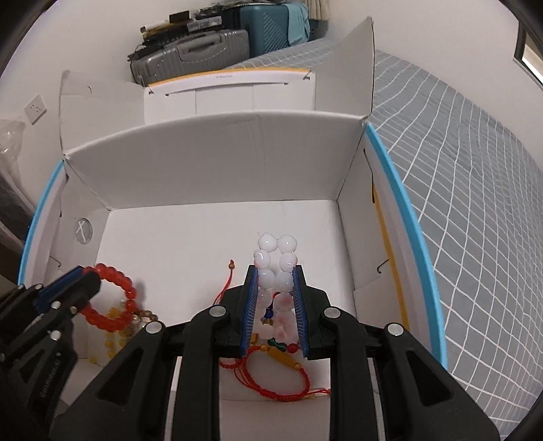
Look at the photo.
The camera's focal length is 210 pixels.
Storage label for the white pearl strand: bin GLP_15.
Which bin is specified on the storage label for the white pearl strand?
Bin GLP_15

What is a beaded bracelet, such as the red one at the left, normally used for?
It is normally worn around the wrist as jewellery.

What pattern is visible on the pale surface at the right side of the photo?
A grid of thin dark lines

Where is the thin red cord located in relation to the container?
The thin red cord is inside the open white box.

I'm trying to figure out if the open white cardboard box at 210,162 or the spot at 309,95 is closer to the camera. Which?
In this photo, of the open white cardboard box at 210,162 and the spot at 309,95, the one closer to the camera is the open white cardboard box at 210,162.

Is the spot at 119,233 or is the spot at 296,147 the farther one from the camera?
Out of the spot at 119,233 and the spot at 296,147, the one further from the camera is the spot at 119,233.

